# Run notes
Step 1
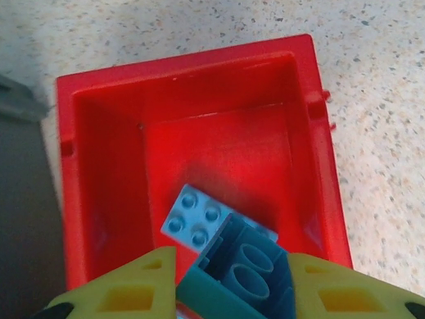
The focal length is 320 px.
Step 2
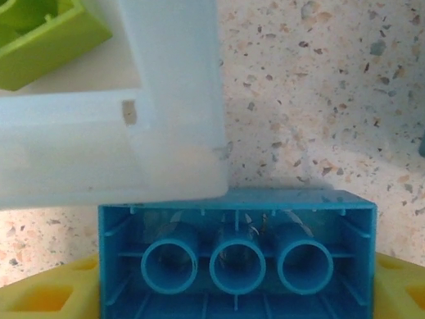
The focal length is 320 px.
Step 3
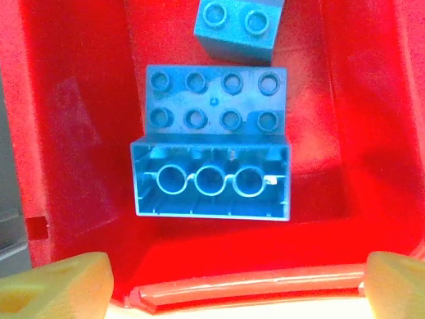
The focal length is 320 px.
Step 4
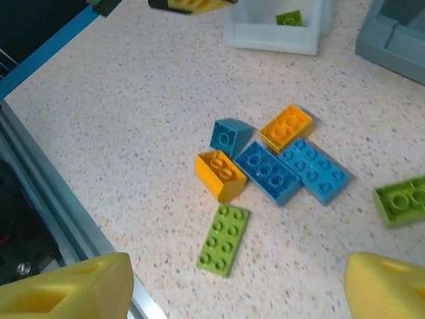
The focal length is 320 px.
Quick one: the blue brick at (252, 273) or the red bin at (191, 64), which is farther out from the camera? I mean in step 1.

The red bin is the more distant one.

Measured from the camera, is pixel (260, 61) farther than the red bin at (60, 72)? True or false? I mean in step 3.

true

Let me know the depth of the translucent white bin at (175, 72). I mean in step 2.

I'd say 4.3cm.

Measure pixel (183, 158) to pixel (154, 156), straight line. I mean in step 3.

Around 1.2cm, point to point.

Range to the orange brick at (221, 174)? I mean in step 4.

31.6cm.

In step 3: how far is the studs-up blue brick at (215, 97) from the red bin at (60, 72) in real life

I'd say 6.0cm.

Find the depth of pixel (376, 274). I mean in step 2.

I'd say 7.5cm.

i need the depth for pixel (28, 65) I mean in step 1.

Pixel (28, 65) sits about 24.4cm away.

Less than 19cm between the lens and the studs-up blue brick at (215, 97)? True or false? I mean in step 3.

true

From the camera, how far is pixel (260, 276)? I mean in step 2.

7.6cm or so.

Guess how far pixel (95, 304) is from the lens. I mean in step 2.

Looks like 7.6cm.

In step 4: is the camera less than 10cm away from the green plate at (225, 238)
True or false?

false

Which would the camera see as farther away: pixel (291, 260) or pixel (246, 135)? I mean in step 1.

I think pixel (246, 135).

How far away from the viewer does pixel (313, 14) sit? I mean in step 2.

Estimated at 9.1cm.

